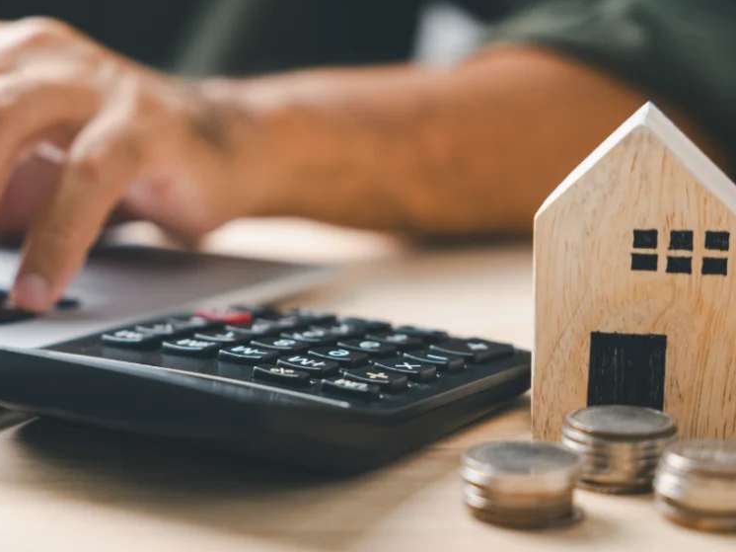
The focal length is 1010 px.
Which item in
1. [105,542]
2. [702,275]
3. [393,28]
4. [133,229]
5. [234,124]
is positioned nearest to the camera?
[105,542]

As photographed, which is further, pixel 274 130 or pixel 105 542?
pixel 274 130

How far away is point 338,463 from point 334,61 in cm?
98

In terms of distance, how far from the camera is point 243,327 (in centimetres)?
38

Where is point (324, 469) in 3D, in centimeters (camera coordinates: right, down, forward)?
(-1, 5, 28)

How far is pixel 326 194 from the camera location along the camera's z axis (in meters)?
0.74

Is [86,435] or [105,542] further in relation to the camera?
[86,435]

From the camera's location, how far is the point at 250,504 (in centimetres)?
28

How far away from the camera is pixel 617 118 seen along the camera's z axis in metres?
0.76

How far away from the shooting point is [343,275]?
0.64 meters

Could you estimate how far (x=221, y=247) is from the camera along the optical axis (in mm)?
740

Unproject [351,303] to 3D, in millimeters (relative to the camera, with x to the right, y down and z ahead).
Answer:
(-9, 15, 554)

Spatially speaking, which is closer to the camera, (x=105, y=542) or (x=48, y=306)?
(x=105, y=542)

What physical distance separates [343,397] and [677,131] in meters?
0.13

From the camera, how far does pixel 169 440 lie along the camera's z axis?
29 cm

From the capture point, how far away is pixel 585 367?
31 centimetres

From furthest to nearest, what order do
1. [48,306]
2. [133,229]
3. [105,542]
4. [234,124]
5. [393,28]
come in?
[393,28]
[133,229]
[234,124]
[48,306]
[105,542]

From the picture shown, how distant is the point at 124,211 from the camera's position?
2.28ft

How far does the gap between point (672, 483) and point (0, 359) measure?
0.61 ft

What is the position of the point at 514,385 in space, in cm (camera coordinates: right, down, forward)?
(5, 4, 36)

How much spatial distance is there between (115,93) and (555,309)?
361 mm

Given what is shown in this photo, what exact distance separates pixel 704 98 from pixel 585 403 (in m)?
0.48

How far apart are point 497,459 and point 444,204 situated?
1.65ft
